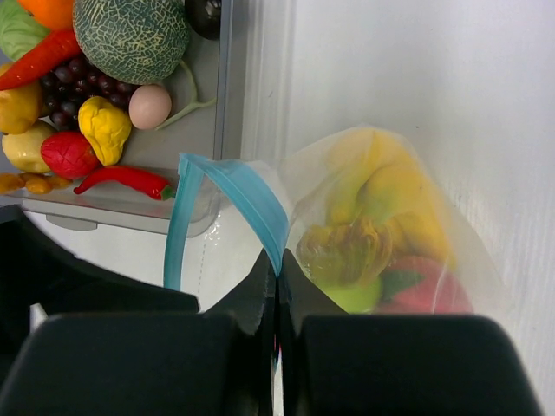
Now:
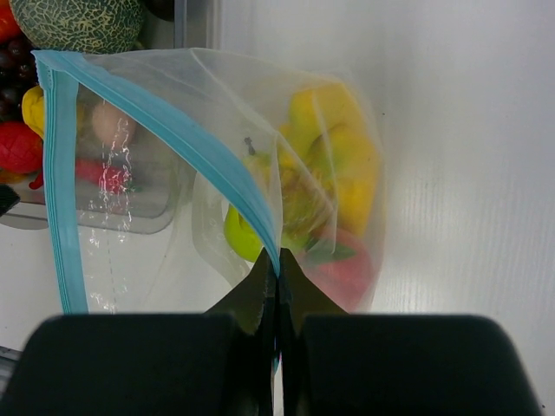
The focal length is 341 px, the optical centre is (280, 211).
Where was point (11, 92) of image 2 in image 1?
[70, 105]
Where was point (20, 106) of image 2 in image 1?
[76, 117]
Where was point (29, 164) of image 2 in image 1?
[79, 170]
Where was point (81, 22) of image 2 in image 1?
[135, 43]
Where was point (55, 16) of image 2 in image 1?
[114, 38]
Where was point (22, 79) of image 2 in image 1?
[79, 93]
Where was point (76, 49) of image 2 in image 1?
[128, 67]
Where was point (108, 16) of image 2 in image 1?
[159, 38]
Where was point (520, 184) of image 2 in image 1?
out of view
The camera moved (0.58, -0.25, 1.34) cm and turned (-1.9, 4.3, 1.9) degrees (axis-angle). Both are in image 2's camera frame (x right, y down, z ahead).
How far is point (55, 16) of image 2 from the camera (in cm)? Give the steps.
Same point in image 1: (114, 38)
Lens distortion: small
Without the rotation = (114, 38) rotated by (1.9, -4.3, -1.9) degrees = (71, 22)
Disparity in x = 71 - 55 = 16 px
Pixels from centre = 71 - 280 = -209 px
Depth = (focal length * move right - pixels from centre * move ahead) / disparity = (341 * 0.58 - (-209) * 1.34) / 16 = (197.78 - (-280.06)) / 16 = 477.84 / 16 = 29.9 cm
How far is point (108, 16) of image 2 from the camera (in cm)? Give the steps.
Same point in image 1: (159, 38)
Lens distortion: small
Without the rotation = (159, 38) rotated by (1.9, -4.3, -1.9) degrees = (121, 23)
Disparity in x = 121 - 108 = 13 px
Pixels from centre = 121 - 280 = -159 px
Depth = (focal length * move right - pixels from centre * move ahead) / disparity = (341 * 0.58 - (-159) * 1.34) / 13 = (197.78 - (-213.06)) / 13 = 410.84 / 13 = 31.6 cm
